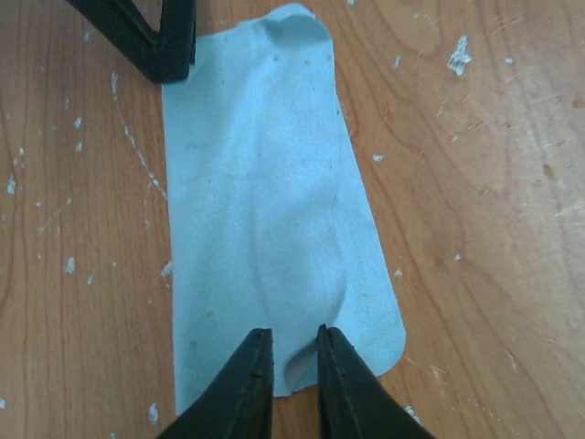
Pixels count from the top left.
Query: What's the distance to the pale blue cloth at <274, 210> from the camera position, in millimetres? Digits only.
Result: 122
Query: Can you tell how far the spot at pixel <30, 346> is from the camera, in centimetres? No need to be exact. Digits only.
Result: 14
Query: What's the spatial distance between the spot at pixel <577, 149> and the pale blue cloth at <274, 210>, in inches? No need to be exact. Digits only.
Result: 4
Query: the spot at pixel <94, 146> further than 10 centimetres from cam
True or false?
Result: true
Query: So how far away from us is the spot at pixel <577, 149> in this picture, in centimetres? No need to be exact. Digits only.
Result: 10
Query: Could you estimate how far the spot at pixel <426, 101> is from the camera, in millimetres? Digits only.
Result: 115
